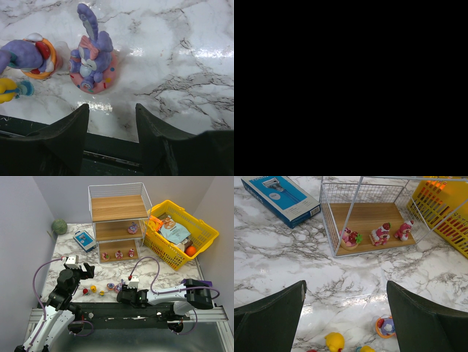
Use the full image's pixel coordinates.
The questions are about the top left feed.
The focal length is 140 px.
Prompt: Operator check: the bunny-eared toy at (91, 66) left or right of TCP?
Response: left

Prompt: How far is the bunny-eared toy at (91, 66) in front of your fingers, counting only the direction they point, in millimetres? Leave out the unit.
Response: 29

